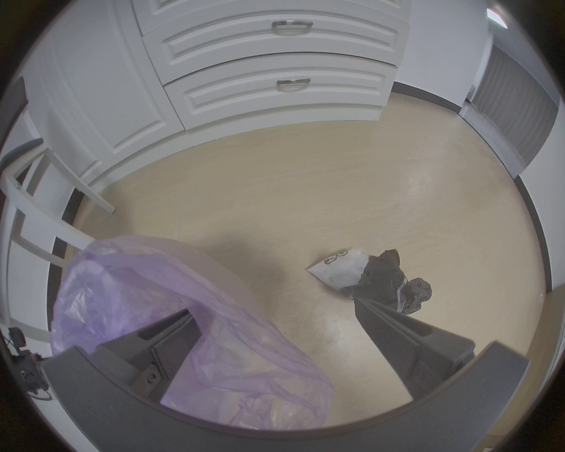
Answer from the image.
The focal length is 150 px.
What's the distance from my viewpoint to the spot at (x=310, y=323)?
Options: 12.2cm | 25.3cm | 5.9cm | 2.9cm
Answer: 25.3cm
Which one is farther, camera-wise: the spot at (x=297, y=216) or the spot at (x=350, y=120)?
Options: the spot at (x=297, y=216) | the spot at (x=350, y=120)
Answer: the spot at (x=350, y=120)
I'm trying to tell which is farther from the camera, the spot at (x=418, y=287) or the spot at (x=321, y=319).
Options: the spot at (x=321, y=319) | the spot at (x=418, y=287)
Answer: the spot at (x=321, y=319)
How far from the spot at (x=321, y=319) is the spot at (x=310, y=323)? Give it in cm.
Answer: 2.2cm
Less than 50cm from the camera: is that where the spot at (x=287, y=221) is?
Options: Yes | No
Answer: Yes
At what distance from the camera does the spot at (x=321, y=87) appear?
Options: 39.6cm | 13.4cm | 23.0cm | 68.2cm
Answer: 39.6cm
